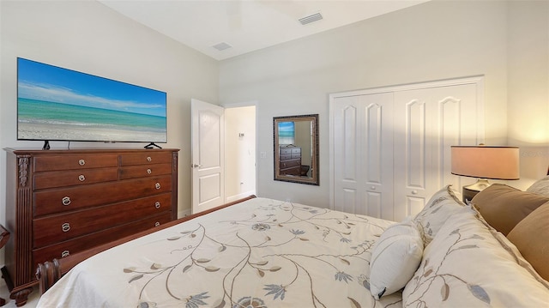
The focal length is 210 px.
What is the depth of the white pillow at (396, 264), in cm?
83.1
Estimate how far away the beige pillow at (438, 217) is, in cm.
114.0
